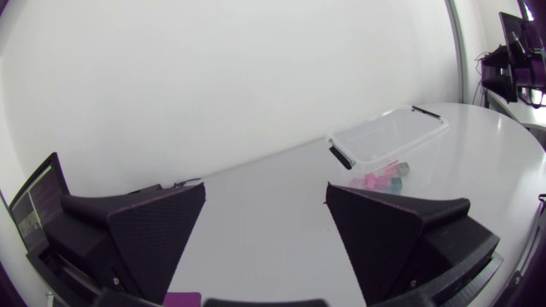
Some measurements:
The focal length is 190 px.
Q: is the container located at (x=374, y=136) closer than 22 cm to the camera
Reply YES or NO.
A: NO
